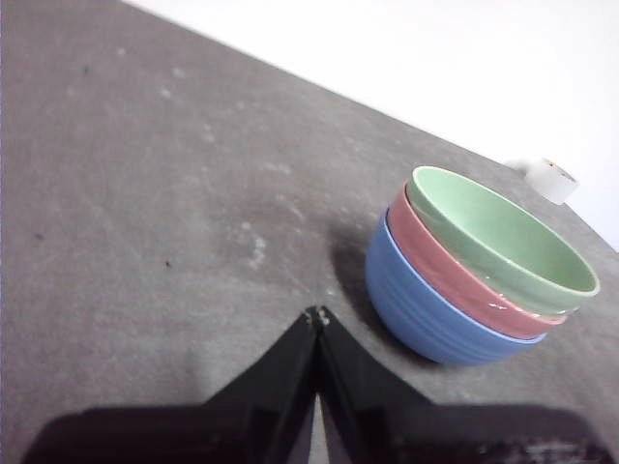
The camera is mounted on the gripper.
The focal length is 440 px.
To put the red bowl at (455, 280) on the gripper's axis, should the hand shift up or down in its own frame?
Down.

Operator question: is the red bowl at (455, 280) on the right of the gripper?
Yes.

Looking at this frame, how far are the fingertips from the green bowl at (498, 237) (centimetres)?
30.4 centimetres.

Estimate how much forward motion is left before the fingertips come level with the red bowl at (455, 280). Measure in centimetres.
12.8 centimetres.

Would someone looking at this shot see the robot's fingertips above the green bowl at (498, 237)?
No.

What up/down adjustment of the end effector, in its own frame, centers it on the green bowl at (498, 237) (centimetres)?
6.9 centimetres down.

